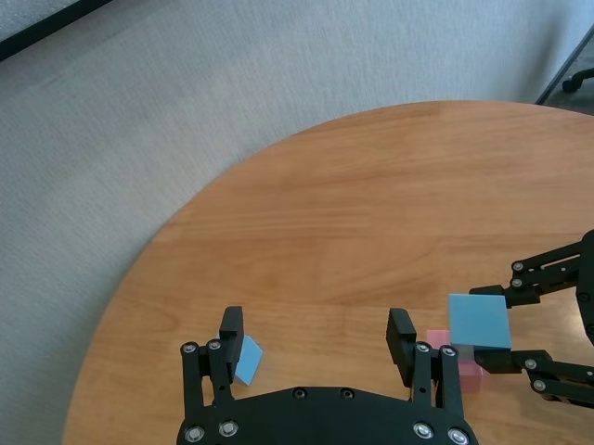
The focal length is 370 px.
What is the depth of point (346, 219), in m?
0.384
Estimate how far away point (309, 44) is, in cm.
56.1
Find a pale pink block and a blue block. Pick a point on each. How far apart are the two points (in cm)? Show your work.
Pale pink block: pixel (471, 373), depth ~ 22.1 cm
Blue block: pixel (251, 356), depth ~ 29.3 cm
Difference across the image ~ 14.3 cm
Depth difference = 29.3 - 22.1 = 7.2 cm
Distance = sqrt(difference across the image**2 + depth difference**2) = sqrt(14.3**2 + 7.2**2) = 16.0 cm
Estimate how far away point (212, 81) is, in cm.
47.1
